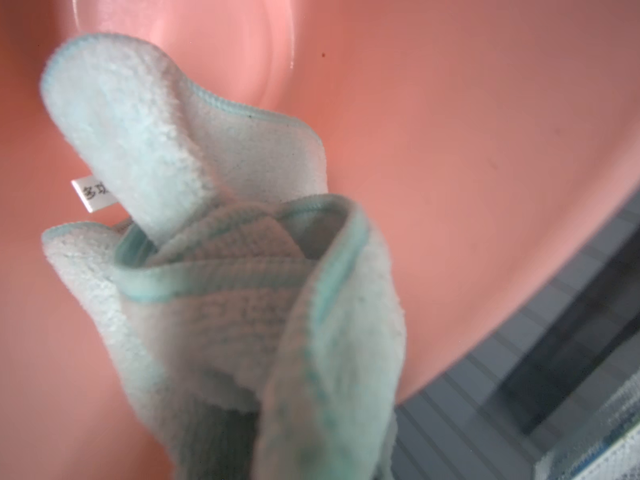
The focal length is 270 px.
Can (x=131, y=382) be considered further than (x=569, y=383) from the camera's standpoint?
No

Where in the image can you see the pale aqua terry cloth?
(216, 290)

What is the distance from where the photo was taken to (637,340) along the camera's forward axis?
0.36m

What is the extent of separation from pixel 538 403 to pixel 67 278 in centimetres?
57.8

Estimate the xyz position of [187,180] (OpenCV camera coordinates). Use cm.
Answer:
(-3.4, -1.4, 6.8)

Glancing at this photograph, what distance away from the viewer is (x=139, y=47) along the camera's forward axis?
2.44 inches

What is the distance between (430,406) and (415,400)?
30 millimetres

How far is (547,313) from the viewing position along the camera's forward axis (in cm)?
42.0

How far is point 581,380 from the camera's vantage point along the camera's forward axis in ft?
1.28

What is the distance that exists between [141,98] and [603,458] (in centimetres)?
48.1

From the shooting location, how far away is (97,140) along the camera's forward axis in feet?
0.21

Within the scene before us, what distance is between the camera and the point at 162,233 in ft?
0.23

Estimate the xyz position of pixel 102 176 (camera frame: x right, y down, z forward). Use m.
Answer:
(-0.055, -0.015, 0.068)

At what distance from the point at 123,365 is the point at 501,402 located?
0.56 metres

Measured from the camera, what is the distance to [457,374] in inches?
19.37

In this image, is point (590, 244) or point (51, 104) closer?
point (51, 104)

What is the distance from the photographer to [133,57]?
0.201ft
